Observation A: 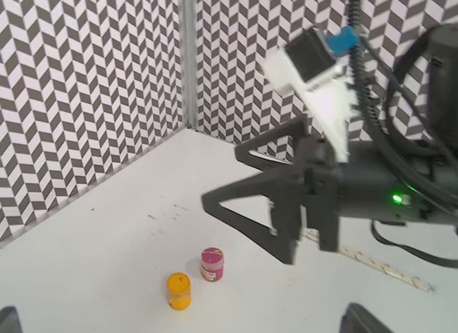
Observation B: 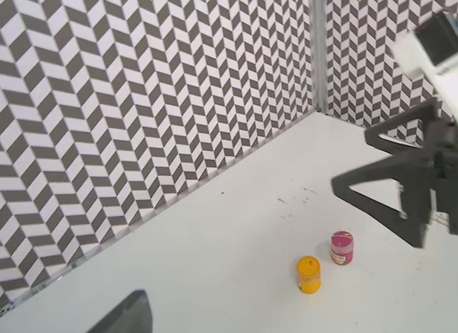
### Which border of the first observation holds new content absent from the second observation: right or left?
right

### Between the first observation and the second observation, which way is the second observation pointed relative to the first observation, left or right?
left

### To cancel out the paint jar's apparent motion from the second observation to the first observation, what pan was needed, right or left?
left

